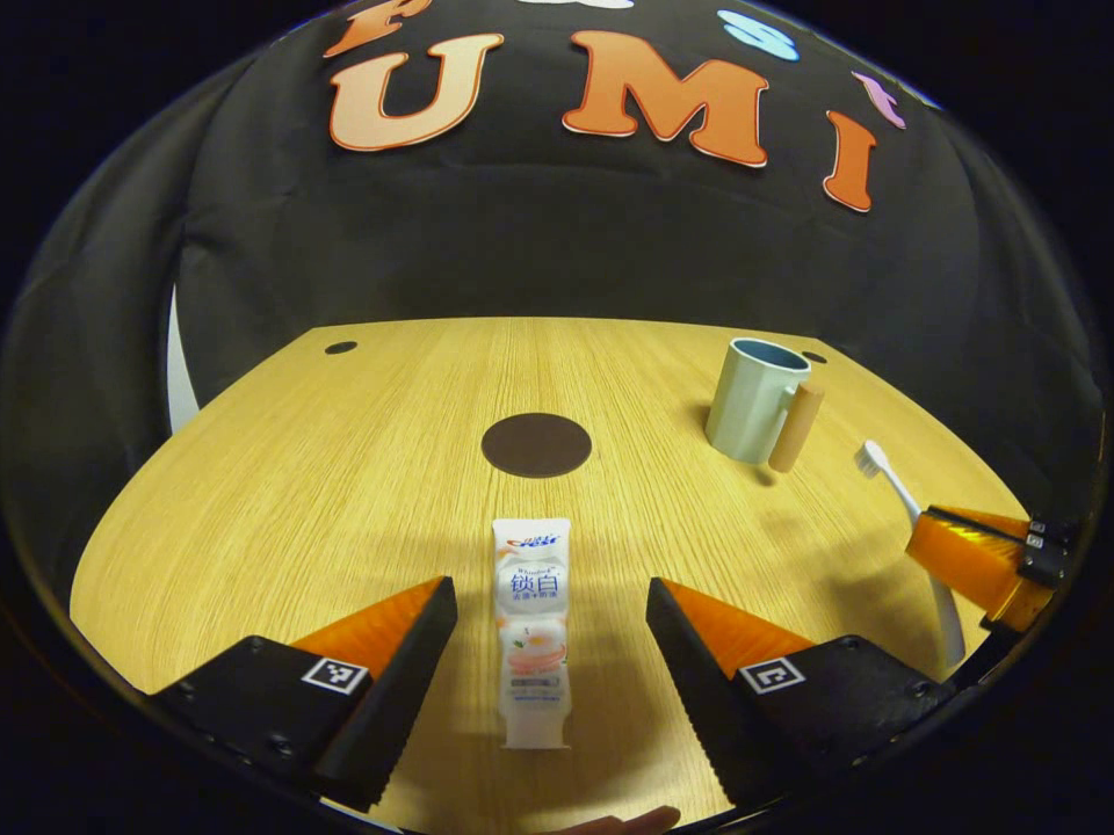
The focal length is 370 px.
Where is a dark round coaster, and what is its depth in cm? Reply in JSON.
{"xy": [537, 444], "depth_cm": 34.0}
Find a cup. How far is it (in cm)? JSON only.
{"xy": [758, 398], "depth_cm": 27.2}
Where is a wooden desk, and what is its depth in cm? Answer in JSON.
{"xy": [330, 499], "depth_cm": 26.7}
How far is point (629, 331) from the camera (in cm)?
62.4
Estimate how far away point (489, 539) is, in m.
0.24
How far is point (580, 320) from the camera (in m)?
0.66
